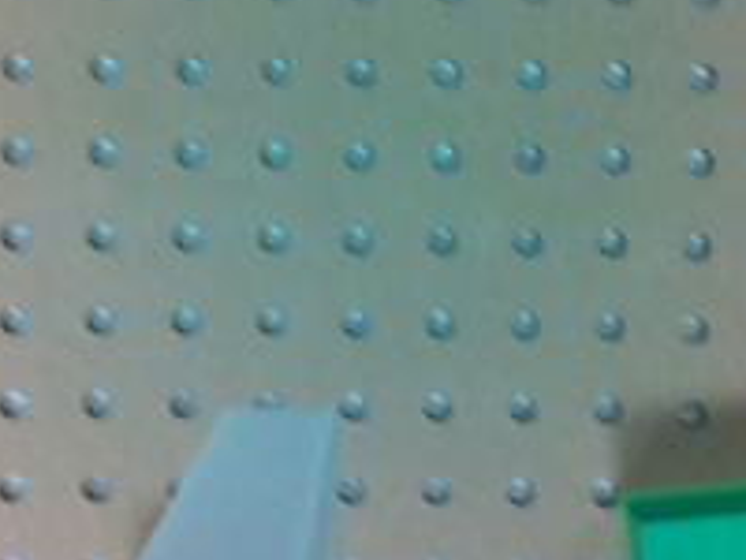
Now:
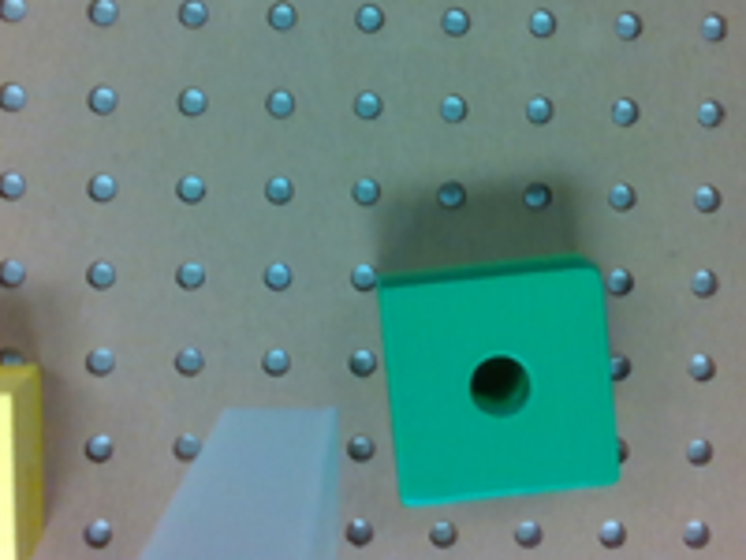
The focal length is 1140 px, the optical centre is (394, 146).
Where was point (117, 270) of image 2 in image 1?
[366, 486]
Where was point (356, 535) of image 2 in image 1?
out of view
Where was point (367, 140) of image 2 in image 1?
[609, 360]
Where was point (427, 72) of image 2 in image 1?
[668, 295]
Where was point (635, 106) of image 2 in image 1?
out of view
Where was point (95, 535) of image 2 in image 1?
out of view
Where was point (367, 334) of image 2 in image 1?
[607, 549]
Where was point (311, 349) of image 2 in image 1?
out of view
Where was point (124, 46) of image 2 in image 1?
[378, 272]
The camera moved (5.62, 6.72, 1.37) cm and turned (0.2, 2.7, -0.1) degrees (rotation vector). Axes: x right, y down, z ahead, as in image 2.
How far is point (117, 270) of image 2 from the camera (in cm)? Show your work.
In image 1: (366, 486)
Lens distortion: small
With the camera's turn undone = (366, 486) rotated by (-0.2, -2.7, 0.1) degrees = (311, 491)
Shift in y = 491 - 270 = 221 px
Pixels from centre = 491 - 146 = 345 px
Depth = (focal length · move down - pixels from centre · move ahead) / shift = (1140 · 6.72 - 345 · 1.37) / 221 = (7660.8 - 472.65) / 221 = 7188.15 / 221 = 32.5 cm
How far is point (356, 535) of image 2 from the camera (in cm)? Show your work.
In image 1: out of view, so can't triangulate
Estimated depth ≈ 33.9 cm
